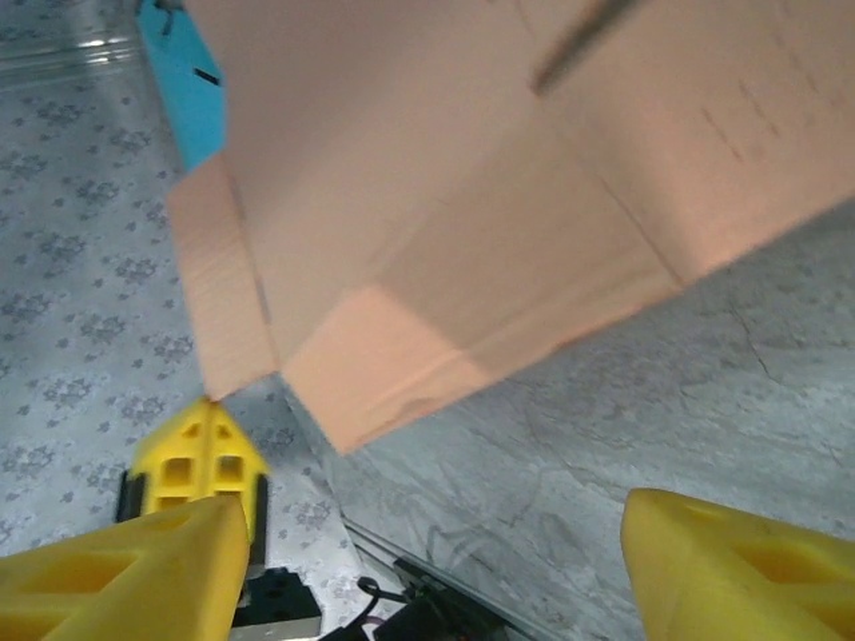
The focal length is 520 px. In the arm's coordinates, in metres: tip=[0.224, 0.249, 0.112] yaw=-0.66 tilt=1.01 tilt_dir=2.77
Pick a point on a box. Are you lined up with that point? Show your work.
Box: pixel (452, 187)
Going straight down, the gripper lands at: (733, 329)
Offset right in the image ≈ -0.037 m
Offset up in the image ≈ 0.041 m
Image right, in the arm's axes = (cos(yaw), sin(yaw)) = (cos(-0.66), sin(-0.66)) = (0.790, -0.613)
Image up, in the arm's axes = (-sin(yaw), cos(yaw)) = (0.613, 0.790)
Move = offset right × image right + offset up × image up = -0.037 × (0.790, -0.613) + 0.041 × (0.613, 0.790) = (-0.004, 0.055) m
Goal = tip + move = (0.224, 0.249) + (-0.004, 0.055) = (0.220, 0.304) m
Length of the move = √((-0.004)² + 0.055²) = 0.055 m
Lined up (within 0.02 m)? 0.055 ≥ 0.02, so no
